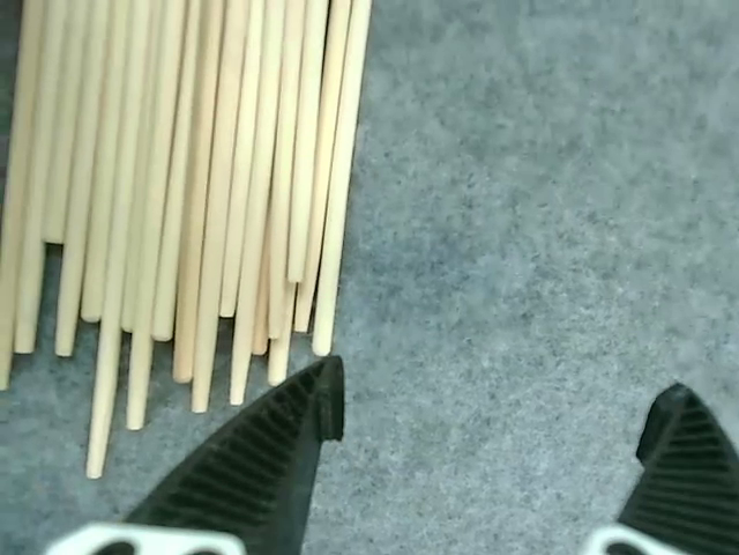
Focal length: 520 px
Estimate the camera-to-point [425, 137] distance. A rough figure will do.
~16 cm.

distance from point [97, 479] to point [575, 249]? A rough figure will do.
~16 cm.

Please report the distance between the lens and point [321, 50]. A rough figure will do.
~15 cm.

